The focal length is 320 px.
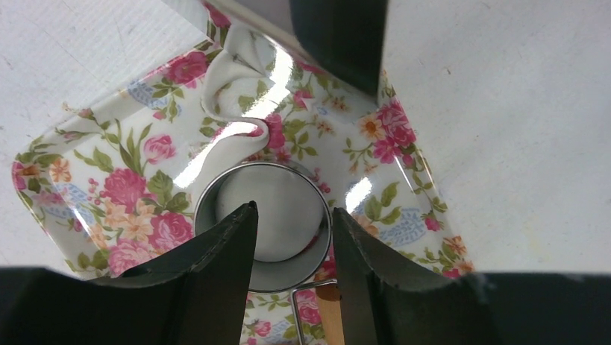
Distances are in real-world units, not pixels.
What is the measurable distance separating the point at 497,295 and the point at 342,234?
81 millimetres

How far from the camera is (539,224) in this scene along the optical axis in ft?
0.657

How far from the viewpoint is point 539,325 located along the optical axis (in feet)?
0.097

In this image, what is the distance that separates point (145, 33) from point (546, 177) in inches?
9.83

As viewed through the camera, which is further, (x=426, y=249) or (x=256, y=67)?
(x=426, y=249)

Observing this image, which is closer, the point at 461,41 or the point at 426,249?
the point at 461,41

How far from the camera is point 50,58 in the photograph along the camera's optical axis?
0.183 m

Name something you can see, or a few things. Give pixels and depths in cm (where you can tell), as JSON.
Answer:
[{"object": "flat white round dumpling wrapper", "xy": [284, 224], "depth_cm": 19.6}, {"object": "hollow metal ring", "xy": [262, 166]}, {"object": "floral tray", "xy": [124, 194], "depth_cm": 19.6}]

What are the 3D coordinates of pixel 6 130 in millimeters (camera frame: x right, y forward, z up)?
(-180, 191, 26)

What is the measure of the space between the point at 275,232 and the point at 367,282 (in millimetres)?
136

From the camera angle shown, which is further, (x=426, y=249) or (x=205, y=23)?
(x=426, y=249)

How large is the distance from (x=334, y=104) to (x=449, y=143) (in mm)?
72

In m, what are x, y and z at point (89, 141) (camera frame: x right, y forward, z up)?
(-0.129, 0.190, 0.018)

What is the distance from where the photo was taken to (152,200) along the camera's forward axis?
0.644 feet

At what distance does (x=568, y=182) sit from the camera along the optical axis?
19.5 centimetres

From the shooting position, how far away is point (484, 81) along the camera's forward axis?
18.3 centimetres

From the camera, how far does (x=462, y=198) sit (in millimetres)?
197

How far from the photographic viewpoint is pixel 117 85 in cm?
18.5
